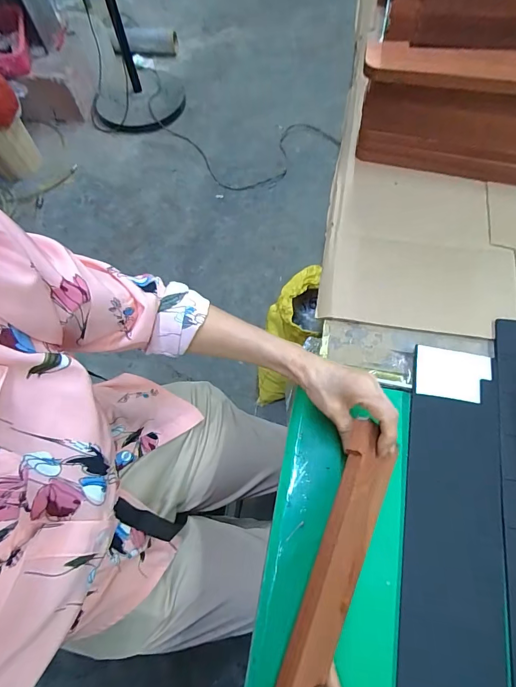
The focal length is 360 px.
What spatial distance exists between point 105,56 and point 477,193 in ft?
6.858

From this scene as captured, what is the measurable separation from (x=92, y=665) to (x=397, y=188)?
4.117ft

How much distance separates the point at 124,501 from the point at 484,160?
2.182 ft

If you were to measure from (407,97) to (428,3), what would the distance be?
95mm

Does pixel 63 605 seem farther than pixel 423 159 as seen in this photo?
No

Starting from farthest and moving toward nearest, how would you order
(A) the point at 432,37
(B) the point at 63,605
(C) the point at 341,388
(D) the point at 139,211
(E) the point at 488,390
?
(D) the point at 139,211 > (A) the point at 432,37 > (E) the point at 488,390 > (C) the point at 341,388 > (B) the point at 63,605

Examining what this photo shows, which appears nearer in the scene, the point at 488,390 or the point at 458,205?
the point at 488,390

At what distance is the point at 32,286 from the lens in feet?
0.721

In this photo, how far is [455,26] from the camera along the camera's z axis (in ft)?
1.561

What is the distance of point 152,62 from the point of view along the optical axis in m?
1.977

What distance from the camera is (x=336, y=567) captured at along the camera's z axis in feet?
1.012

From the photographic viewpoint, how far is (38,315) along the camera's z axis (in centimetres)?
23.3

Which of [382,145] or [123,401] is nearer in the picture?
[123,401]

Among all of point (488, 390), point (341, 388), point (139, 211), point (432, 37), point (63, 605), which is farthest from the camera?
point (139, 211)

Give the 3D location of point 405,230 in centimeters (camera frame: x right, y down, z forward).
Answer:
(21.0, -15.7, 51.6)

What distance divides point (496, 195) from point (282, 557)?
0.581m

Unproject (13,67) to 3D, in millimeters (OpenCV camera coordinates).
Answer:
(-1006, -1124, 1557)

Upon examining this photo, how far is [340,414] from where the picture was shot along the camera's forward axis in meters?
0.358

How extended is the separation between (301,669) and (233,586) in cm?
21.2

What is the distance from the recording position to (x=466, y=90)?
0.465 m

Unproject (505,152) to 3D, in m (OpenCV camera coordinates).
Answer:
(0.346, -0.262, 0.512)

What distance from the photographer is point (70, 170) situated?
167.3cm

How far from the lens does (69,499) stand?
0.224 meters
